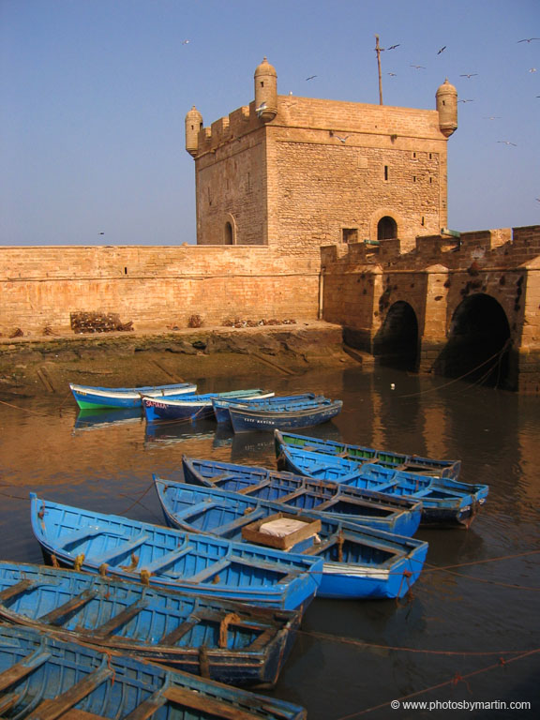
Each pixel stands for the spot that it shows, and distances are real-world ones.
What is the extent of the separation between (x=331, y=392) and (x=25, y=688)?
1591cm

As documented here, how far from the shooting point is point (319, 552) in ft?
27.0

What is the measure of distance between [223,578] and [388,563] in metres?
2.00

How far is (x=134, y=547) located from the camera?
326 inches

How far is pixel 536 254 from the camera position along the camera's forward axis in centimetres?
1872

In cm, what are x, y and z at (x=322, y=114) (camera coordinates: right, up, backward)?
(230, 1085, -2841)

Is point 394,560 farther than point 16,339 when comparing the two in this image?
No

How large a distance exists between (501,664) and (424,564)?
225 cm

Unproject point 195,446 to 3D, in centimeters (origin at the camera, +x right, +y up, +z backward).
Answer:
(-182, -211, -1563)

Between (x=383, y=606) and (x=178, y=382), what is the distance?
1508 centimetres

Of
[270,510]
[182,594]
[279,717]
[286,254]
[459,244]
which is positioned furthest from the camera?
[286,254]

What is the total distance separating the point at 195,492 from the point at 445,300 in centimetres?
1482

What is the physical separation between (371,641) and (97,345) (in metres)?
17.8

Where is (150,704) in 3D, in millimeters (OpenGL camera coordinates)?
(-1005, -2898, -5398)

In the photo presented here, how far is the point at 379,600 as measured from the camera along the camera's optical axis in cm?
810

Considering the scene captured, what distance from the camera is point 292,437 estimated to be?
1363 centimetres

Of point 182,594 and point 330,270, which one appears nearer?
point 182,594

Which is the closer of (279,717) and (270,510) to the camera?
(279,717)

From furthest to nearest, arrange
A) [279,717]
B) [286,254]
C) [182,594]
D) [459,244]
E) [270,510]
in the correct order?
[286,254] → [459,244] → [270,510] → [182,594] → [279,717]

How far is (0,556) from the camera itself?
936cm

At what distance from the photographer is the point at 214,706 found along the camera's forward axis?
5309mm

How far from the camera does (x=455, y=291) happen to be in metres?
22.0

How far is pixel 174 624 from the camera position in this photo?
22.0 feet
